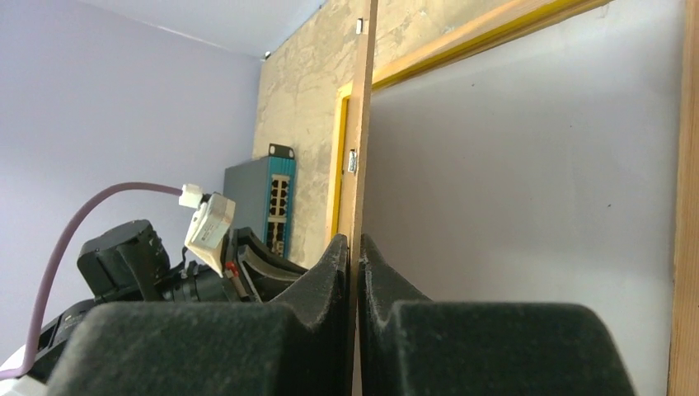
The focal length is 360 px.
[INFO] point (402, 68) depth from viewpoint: 33.7 centimetres.
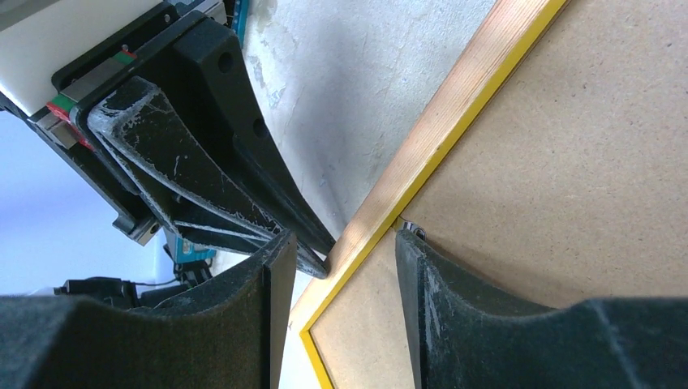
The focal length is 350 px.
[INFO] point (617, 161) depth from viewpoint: 9.5 centimetres.
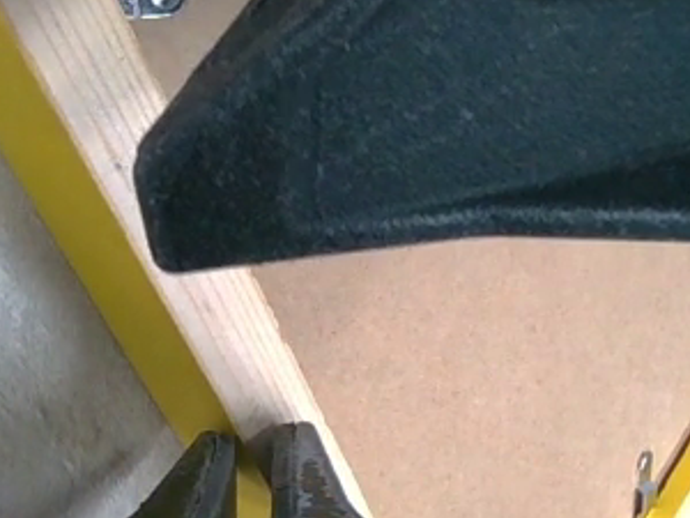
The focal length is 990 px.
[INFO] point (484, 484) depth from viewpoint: 22.3 centimetres.
